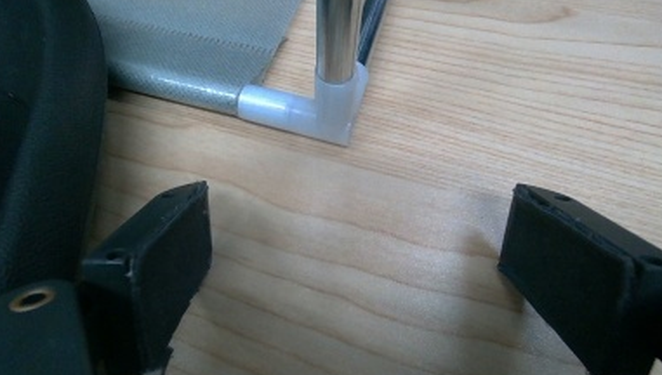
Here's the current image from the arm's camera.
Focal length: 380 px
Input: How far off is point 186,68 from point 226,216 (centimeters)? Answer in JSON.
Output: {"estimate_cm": 5.5}
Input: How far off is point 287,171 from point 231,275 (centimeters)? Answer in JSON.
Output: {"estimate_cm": 3.5}
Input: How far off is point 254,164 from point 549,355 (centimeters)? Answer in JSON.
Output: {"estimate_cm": 9.5}
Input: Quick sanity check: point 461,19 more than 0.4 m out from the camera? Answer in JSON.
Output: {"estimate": false}
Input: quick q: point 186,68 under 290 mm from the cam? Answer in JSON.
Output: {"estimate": true}
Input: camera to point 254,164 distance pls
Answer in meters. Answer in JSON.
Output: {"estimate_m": 0.117}
